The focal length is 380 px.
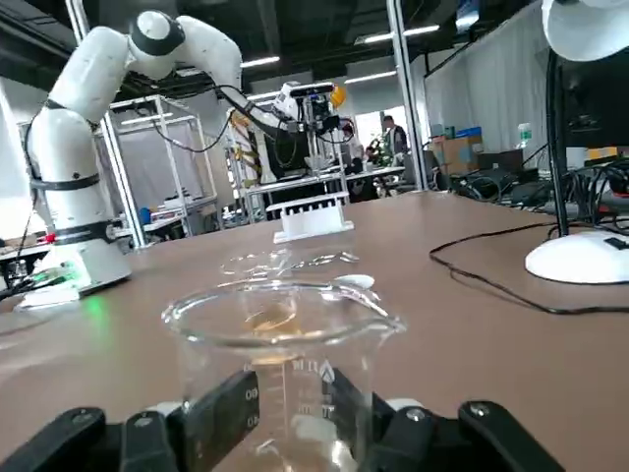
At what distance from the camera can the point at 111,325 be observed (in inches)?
23.52

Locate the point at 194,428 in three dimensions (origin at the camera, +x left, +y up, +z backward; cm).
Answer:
(3.9, -6.1, -12.1)

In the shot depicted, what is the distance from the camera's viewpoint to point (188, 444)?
120 millimetres

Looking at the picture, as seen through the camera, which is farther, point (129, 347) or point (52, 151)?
point (52, 151)

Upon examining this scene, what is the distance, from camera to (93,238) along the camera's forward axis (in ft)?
2.805

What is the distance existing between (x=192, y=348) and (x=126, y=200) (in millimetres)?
1540

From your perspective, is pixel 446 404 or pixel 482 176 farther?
pixel 482 176

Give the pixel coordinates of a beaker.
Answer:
(282, 340)

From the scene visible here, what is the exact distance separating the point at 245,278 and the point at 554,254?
50.5cm

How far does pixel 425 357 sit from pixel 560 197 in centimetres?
31.0

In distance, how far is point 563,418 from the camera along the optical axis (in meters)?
0.241

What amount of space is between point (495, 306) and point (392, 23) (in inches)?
53.11

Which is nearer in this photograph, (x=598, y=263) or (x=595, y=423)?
(x=595, y=423)

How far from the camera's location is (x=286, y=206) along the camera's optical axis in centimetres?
102.7

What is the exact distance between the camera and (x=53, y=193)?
2.640 ft

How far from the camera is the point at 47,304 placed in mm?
818

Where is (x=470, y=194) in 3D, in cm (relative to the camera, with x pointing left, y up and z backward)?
(-46.9, 13.2, -115.4)

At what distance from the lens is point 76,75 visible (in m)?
0.795
